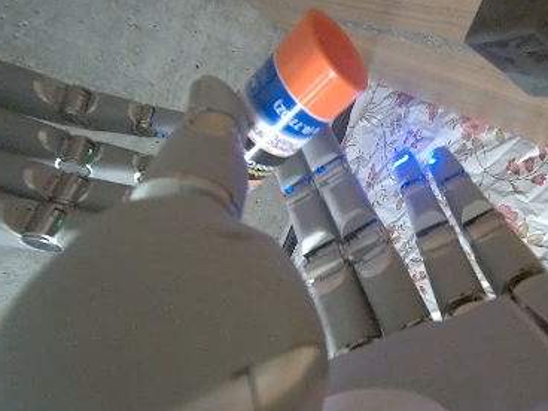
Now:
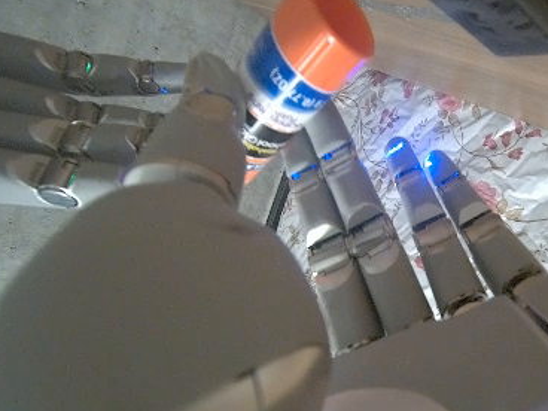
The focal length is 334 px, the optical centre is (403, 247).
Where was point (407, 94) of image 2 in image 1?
[431, 116]
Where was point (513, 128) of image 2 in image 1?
[536, 154]
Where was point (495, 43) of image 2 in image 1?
[528, 84]
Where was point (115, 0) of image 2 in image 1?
[164, 23]
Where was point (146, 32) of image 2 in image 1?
[189, 52]
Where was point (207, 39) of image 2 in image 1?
[244, 59]
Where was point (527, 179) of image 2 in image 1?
out of view
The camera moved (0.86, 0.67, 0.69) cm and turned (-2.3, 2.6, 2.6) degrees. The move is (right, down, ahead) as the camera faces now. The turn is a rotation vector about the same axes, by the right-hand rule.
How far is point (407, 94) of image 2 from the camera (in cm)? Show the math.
Same point in image 1: (431, 116)
Lens distortion: small, but non-square pixels can throw off triangulation
Estimated depth ≈ 66.2 cm
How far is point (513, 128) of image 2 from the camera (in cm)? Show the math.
Same point in image 1: (536, 154)
Lens distortion: small, but non-square pixels can throw off triangulation
Estimated depth ≈ 53.2 cm
